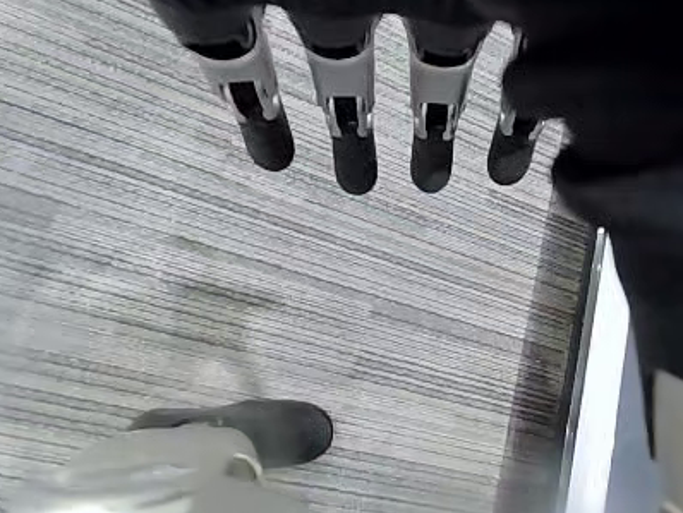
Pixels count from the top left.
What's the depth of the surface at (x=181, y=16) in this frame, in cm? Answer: 9.7 cm
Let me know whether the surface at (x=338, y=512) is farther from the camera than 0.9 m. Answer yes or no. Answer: No
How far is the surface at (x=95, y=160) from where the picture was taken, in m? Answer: 0.534 m
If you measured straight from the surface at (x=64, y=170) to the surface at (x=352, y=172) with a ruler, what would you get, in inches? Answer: 16.6 in
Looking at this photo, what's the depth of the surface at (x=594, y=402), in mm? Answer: 463 mm
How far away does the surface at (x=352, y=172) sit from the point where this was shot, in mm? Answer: 189 mm
